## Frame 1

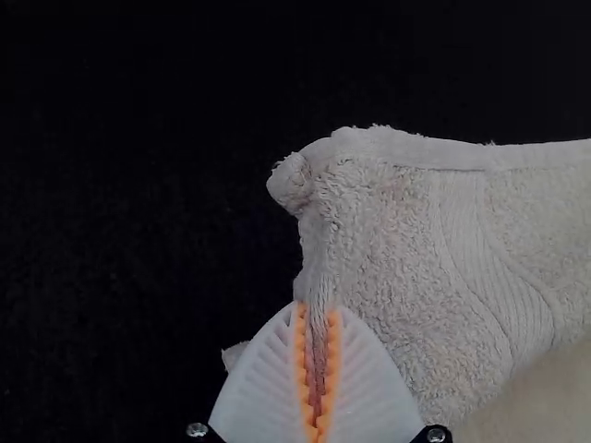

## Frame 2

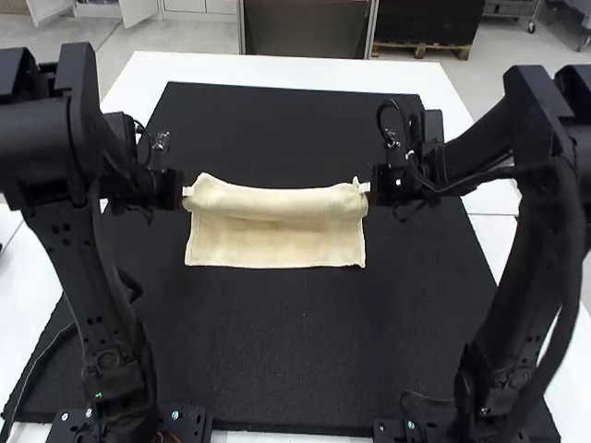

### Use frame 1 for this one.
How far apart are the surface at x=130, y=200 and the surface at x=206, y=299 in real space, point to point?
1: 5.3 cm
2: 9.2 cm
1

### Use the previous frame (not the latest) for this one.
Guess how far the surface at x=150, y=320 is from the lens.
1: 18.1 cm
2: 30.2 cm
1

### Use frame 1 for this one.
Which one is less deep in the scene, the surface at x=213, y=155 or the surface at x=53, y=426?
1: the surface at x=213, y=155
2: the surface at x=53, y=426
2

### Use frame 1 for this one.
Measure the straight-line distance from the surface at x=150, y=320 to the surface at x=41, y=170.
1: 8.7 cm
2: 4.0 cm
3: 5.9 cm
1

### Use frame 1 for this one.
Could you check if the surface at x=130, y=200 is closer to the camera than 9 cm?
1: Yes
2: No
2

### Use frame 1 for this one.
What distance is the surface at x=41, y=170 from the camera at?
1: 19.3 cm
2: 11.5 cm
1

